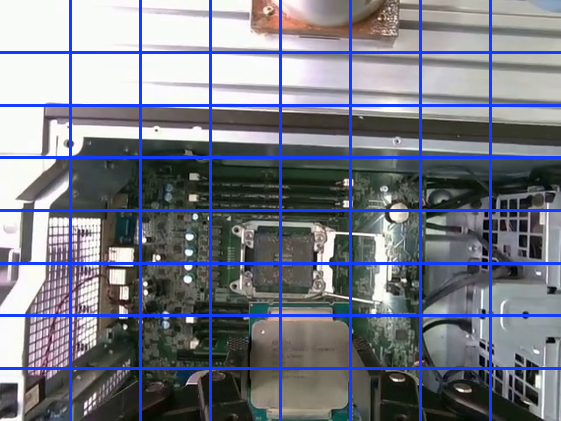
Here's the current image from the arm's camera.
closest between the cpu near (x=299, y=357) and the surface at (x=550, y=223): the cpu near (x=299, y=357)
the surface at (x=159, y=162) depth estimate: 339 mm
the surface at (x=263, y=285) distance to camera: 344 mm
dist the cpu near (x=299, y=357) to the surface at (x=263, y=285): 196 mm
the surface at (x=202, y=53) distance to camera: 371 mm
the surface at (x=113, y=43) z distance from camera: 368 mm
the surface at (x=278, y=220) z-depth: 346 mm
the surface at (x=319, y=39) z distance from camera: 374 mm
